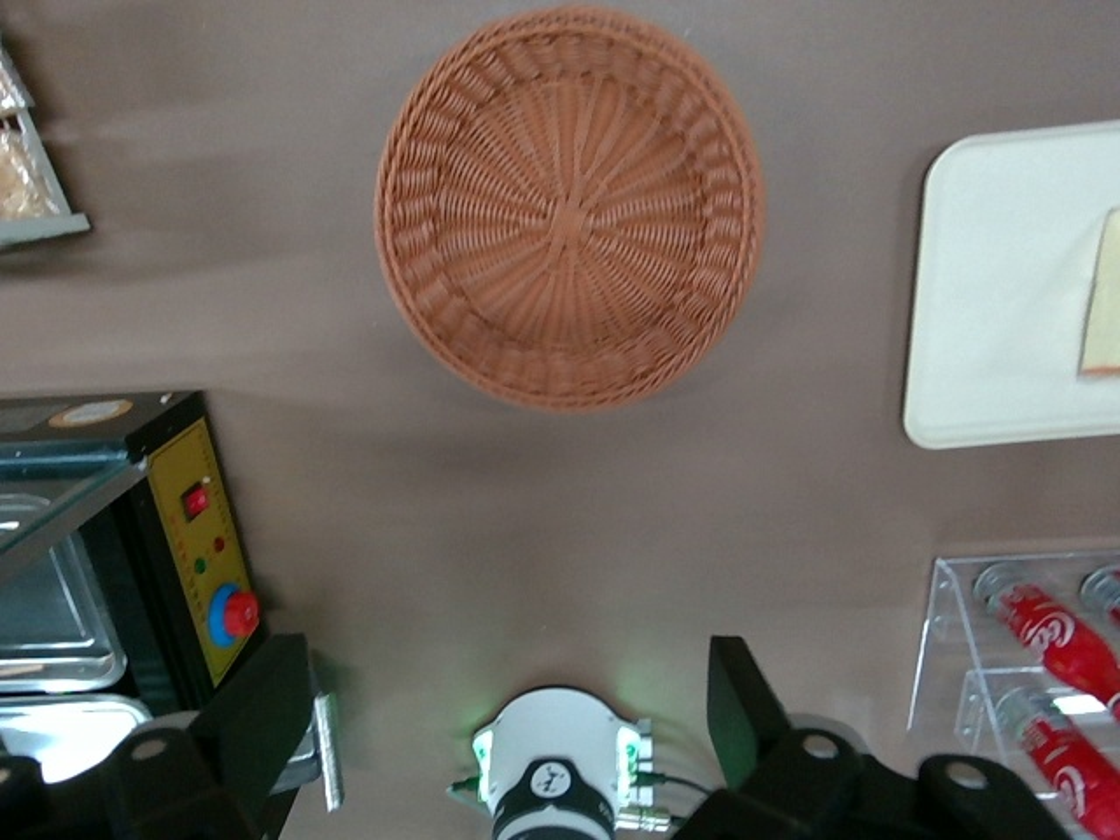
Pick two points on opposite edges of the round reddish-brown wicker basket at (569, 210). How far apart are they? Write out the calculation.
Real size ≈ 28.8 cm
Opposite edges: (380, 244), (760, 173)
Size in the image = sqrt((760 - 380)^2 + (244 - 173)^2) = 387 px
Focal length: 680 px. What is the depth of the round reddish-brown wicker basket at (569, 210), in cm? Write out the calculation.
Distance from the camera = focal length * real size / size in the image = 680 * 28.8 / 387 = 50.6 cm
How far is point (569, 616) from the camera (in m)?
0.714
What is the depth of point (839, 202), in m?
0.551
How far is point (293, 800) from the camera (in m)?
0.816
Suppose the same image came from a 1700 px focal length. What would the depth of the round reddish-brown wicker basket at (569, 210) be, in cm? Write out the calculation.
Distance from the camera = focal length * real size / size in the image = 1700 * 28.8 / 387 = 126.5 cm
